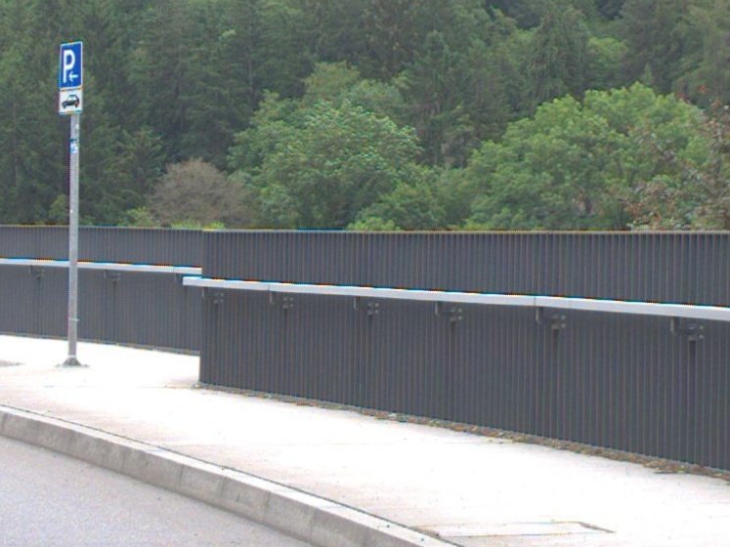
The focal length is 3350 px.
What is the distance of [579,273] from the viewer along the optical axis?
68.5ft

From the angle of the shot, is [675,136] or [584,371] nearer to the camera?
[584,371]

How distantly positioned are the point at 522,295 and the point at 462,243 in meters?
1.25

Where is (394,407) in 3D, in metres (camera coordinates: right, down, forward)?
(0.21, 0.96, 24.22)

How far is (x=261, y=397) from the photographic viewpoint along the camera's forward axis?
2578cm

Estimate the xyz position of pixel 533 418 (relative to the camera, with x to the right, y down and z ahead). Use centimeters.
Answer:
(108, 93, 2163)

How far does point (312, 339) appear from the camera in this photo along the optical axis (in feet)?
85.7

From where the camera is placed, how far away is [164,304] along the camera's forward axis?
120 feet

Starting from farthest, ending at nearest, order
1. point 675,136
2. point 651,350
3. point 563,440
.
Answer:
point 675,136
point 563,440
point 651,350

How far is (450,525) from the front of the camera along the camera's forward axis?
15.3 metres

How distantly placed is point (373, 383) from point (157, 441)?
163 inches

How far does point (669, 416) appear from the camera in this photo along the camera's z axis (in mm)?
19233

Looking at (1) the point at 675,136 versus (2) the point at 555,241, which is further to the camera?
(1) the point at 675,136

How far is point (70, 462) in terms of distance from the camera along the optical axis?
21.0 m

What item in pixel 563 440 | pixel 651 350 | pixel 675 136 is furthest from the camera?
pixel 675 136

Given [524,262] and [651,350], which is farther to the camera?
[524,262]

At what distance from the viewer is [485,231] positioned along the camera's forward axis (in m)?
22.6

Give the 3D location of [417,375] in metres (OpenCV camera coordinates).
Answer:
(0.37, 0.72, 23.86)

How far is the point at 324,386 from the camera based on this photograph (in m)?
25.9

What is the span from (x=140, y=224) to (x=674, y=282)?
1857 centimetres

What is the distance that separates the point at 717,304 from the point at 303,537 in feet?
11.2

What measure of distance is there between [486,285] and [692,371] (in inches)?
151

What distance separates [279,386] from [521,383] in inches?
209
